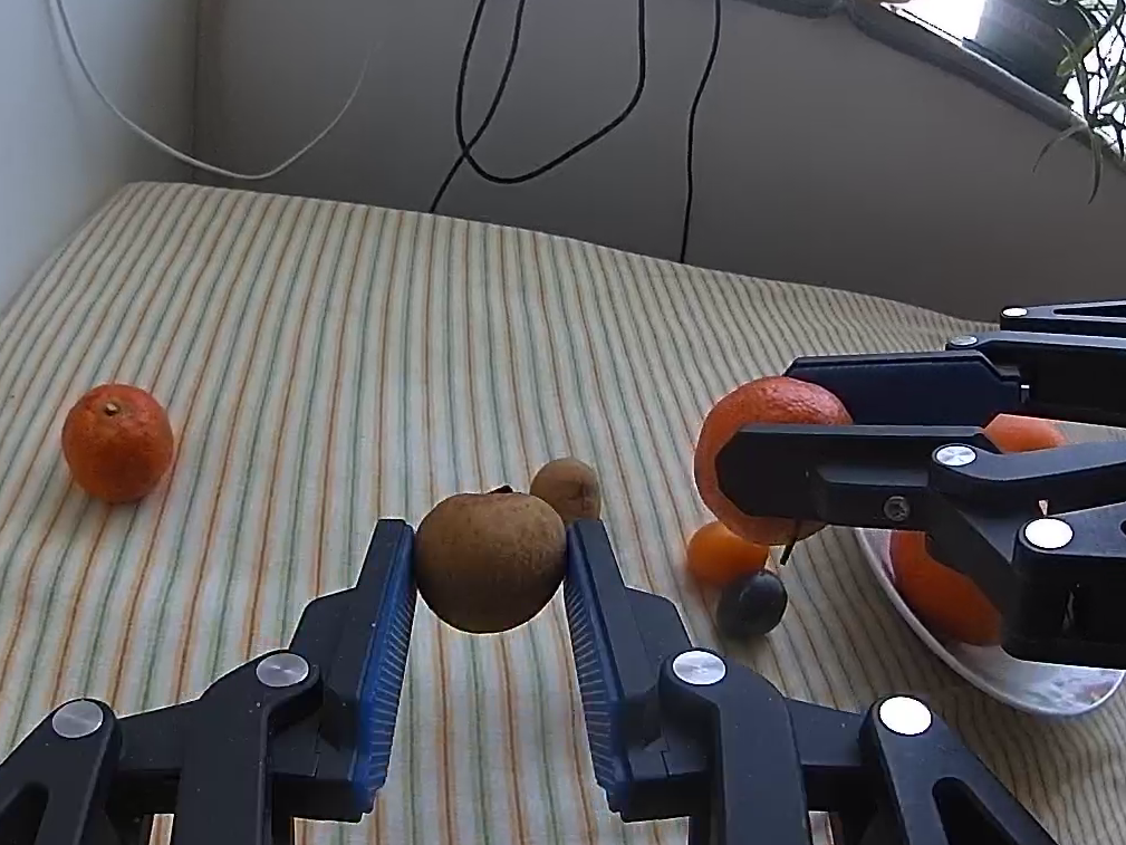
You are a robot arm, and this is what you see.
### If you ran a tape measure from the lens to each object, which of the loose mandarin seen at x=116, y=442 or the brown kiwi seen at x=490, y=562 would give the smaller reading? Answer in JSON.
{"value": "the brown kiwi"}

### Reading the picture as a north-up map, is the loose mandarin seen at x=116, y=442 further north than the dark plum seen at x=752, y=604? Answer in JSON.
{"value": "yes"}

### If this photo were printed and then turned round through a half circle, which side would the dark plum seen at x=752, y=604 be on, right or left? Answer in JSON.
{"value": "left"}

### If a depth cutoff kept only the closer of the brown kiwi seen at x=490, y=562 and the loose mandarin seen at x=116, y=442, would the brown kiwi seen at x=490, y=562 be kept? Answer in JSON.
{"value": "yes"}

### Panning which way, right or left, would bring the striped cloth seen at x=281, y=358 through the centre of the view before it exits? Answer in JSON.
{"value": "left"}

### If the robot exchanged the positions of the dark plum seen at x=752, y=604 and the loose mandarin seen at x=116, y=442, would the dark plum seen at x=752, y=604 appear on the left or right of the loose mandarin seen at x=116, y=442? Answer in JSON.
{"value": "left"}

